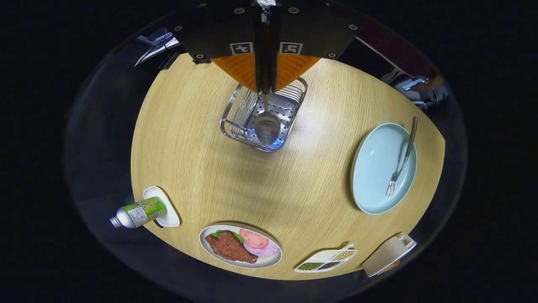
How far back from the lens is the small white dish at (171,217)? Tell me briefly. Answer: Roughly 26.3 cm from the viewpoint.
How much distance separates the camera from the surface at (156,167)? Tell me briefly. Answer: 27.1 cm.
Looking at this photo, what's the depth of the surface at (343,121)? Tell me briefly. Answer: Maybe 21.9 cm.
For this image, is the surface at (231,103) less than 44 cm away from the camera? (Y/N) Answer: Y
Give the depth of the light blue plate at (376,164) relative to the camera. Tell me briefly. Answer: About 20.5 cm from the camera.
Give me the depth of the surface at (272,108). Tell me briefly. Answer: Roughly 23.1 cm from the viewpoint.
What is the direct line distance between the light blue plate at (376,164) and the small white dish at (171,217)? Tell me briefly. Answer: 51.6 cm
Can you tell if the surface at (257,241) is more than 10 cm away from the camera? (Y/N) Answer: Y
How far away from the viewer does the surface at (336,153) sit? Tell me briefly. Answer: Roughly 22.3 cm from the viewpoint.
